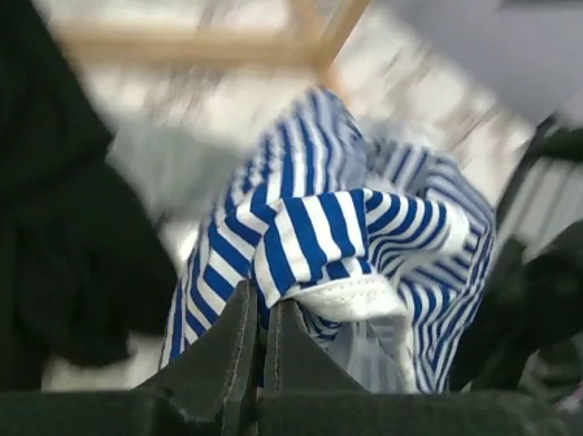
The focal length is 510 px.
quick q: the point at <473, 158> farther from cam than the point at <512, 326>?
yes

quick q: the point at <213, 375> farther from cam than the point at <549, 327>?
no

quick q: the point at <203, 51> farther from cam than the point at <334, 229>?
yes

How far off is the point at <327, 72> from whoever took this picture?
53.1 cm

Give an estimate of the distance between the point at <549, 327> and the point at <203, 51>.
39.1 cm

